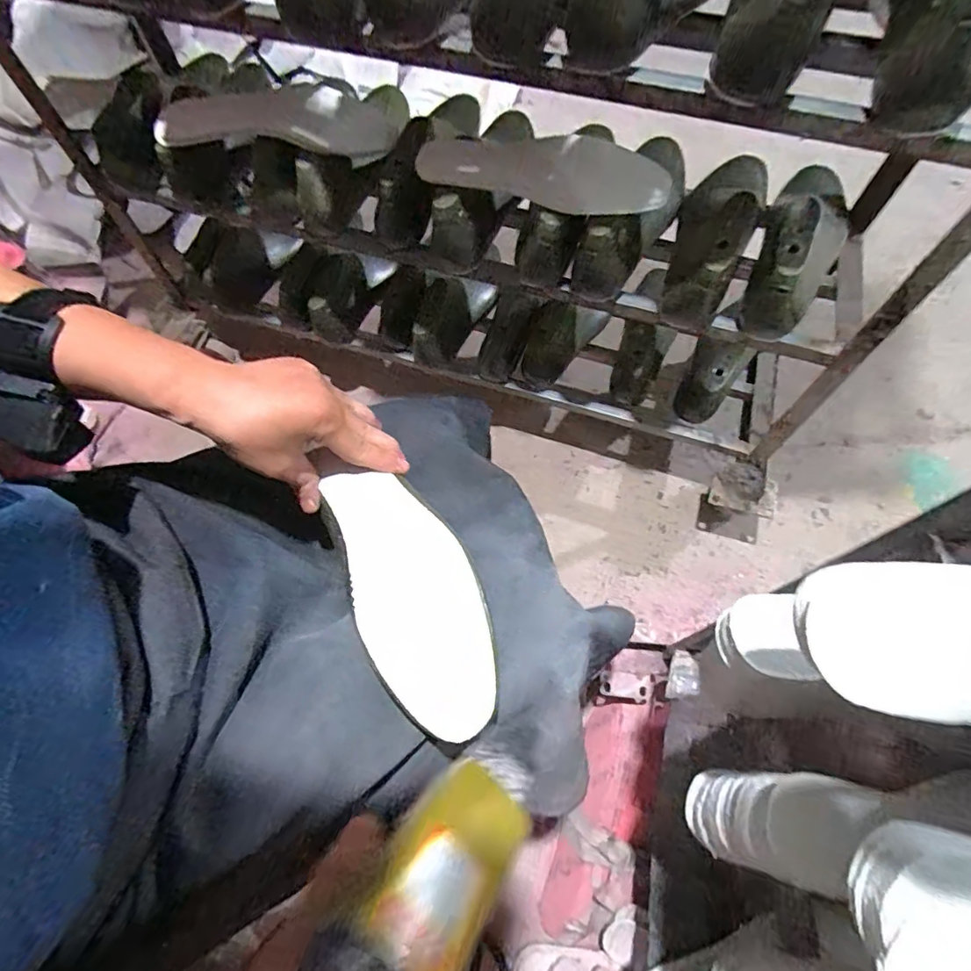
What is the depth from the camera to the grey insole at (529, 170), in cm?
54.7
